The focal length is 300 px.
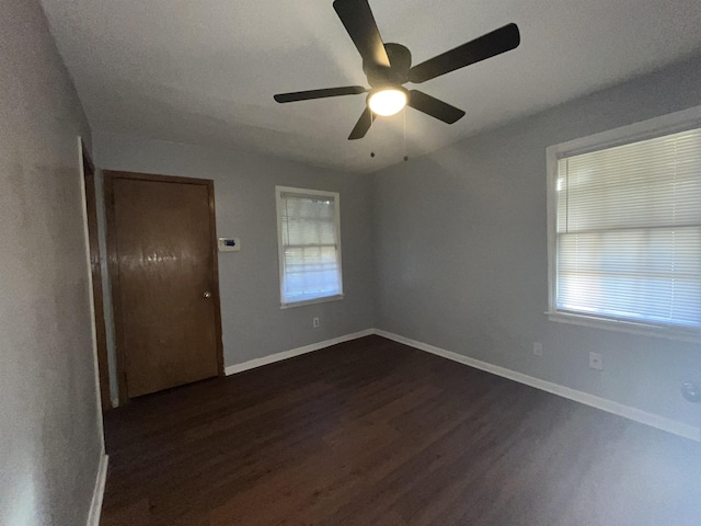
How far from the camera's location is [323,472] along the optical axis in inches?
71.5

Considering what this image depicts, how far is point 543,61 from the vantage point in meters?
1.86

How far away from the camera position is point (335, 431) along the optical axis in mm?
2225

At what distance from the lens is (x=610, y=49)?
176cm

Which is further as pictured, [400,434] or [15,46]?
[400,434]

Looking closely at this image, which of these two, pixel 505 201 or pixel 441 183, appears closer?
pixel 505 201

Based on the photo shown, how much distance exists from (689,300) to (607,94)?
5.11 feet

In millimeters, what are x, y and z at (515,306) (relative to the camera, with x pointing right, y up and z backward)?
(1587, -417, -2885)

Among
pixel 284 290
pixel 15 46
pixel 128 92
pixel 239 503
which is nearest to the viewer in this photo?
pixel 15 46

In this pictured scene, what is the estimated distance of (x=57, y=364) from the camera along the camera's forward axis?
3.94ft

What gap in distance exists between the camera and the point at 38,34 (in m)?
1.26

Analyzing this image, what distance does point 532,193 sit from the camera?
2680 mm

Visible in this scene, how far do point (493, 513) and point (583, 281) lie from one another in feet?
6.22

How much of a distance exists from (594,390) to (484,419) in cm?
96

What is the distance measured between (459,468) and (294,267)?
104 inches

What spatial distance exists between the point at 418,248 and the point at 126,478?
3318 millimetres

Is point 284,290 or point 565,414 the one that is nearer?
point 565,414

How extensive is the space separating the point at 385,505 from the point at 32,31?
2.65 m

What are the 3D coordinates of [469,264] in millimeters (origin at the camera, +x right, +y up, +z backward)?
(1282, -18, -3232)

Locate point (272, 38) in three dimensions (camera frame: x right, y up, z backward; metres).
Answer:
(-0.41, 1.18, -1.58)

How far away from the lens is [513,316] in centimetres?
291

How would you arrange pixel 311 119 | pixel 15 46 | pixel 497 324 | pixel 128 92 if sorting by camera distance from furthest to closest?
pixel 497 324, pixel 311 119, pixel 128 92, pixel 15 46

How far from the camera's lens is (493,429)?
7.14ft
